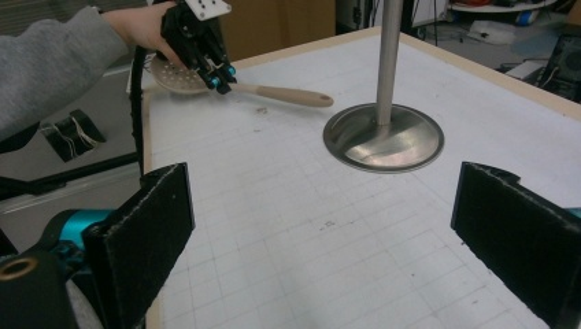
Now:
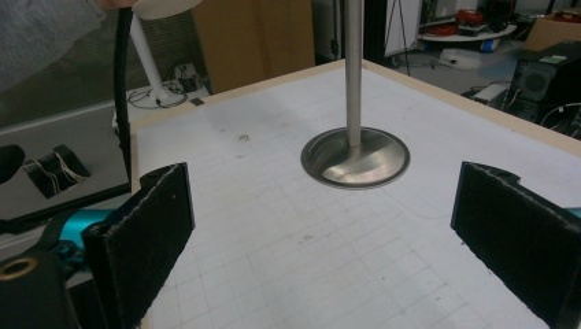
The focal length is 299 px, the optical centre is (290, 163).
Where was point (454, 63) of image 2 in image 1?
[484, 37]
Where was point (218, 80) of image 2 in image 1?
[233, 47]
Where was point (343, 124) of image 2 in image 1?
[370, 99]
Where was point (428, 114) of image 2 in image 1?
[464, 92]
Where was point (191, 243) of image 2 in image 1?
[204, 222]
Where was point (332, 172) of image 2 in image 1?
[357, 152]
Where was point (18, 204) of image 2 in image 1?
[38, 167]
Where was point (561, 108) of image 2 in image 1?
out of view
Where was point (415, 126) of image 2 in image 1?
[450, 105]
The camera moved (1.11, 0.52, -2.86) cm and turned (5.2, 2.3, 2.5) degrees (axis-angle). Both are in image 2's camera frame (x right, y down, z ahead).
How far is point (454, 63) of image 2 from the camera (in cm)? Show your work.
Match in image 1: (484, 37)
Lens distortion: small
With the camera's turn undone = (484, 37) rotated by (-5.2, -2.3, -2.5) degrees = (457, 63)
Parallax in x = 457 - 454 = 3 px, too small to triangulate
Depth by eye ≈ 262.0 cm
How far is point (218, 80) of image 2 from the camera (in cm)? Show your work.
Match in image 1: (233, 47)
Lens distortion: small
With the camera's turn undone = (233, 47) rotated by (-5.2, -2.3, -2.5) degrees = (218, 79)
Parallax in y = 79 - 80 = -1 px, too small to triangulate
Depth by eye ≈ 188.5 cm
